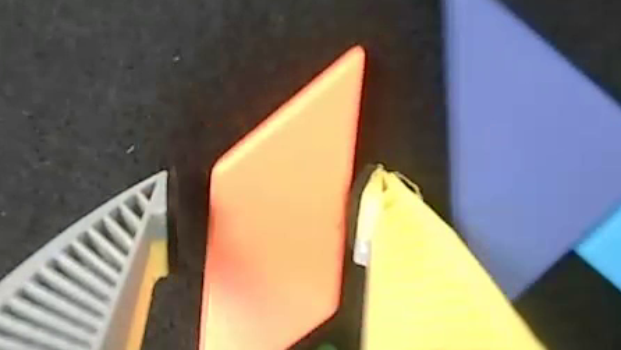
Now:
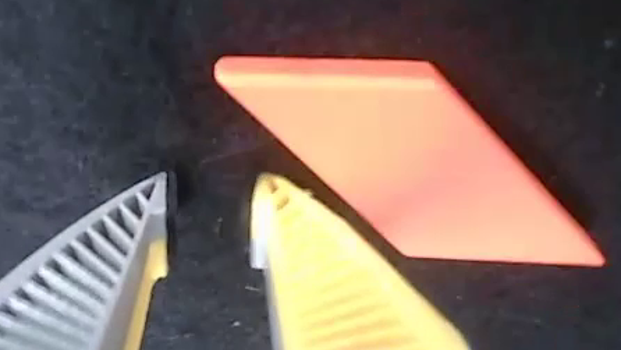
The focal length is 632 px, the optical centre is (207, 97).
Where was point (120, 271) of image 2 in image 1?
on the gripper
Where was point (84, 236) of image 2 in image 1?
on the gripper
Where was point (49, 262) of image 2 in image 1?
on the gripper
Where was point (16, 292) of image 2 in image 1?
on the gripper
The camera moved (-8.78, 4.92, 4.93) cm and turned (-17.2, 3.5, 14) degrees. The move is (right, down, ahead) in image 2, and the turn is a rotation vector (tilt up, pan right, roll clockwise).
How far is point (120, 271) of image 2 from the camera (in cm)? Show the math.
In image 1: it moves with the camera, so can't triangulate
Depth ≈ 10.0 cm
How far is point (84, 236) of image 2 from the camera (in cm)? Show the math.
In image 1: it moves with the camera, so can't triangulate
Depth ≈ 10.5 cm
